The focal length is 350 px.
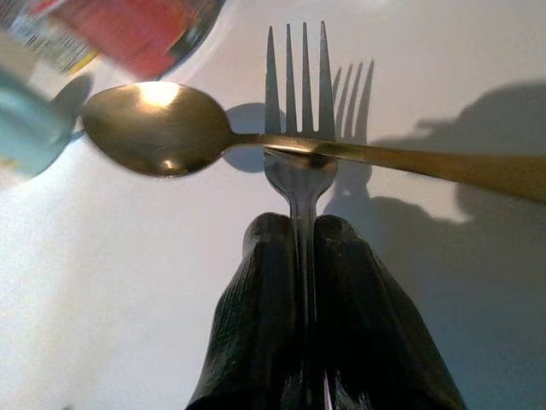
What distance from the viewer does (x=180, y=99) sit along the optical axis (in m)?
0.14

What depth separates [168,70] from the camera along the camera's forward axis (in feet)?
0.84

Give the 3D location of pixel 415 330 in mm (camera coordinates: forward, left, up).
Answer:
(61, -25, -23)

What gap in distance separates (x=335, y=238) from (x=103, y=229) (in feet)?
0.59

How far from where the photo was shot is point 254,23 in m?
0.23

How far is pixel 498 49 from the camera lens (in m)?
0.13

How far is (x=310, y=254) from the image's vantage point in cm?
8.8

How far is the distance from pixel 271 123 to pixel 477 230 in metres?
0.08

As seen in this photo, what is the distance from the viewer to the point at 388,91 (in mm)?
149

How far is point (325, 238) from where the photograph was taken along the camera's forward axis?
0.08 meters

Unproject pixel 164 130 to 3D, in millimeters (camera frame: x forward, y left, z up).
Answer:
(135, 42, 28)

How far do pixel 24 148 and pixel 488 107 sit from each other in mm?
332

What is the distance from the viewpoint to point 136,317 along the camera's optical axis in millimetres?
165

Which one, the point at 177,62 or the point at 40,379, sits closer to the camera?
the point at 40,379

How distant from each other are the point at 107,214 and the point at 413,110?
184 mm

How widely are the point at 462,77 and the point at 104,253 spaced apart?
20.1 cm

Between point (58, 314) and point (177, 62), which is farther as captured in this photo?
point (177, 62)

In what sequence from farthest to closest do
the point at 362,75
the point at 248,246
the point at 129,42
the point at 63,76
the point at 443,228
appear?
the point at 63,76
the point at 129,42
the point at 362,75
the point at 443,228
the point at 248,246

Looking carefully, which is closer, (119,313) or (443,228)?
(443,228)

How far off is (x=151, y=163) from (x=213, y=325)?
8.7cm

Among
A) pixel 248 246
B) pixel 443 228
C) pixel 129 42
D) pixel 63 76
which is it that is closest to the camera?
pixel 248 246

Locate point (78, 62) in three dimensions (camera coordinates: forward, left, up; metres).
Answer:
(0.348, 0.196, 0.140)

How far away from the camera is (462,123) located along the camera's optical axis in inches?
4.93
